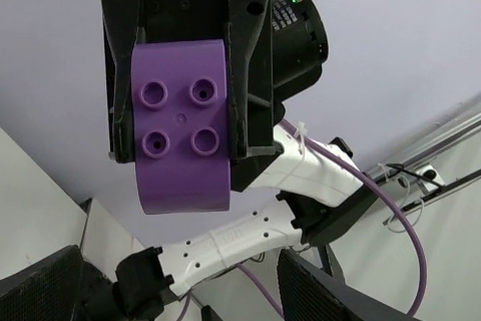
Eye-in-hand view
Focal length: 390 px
The real-world length of the purple lego comes to approximately 5.7 cm.
The purple lego has a width of 3.0 cm.
Along the camera's viewing axis, the purple lego is 12.9 cm out.
